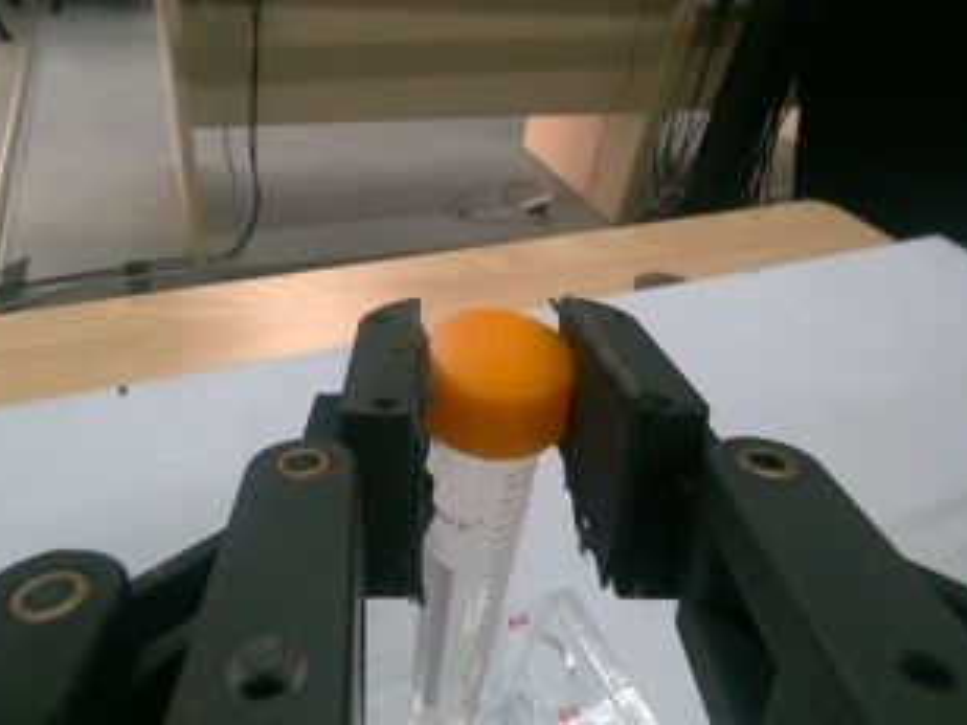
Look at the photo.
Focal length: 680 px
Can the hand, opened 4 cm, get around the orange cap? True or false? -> True
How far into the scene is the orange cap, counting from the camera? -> 10.0 cm
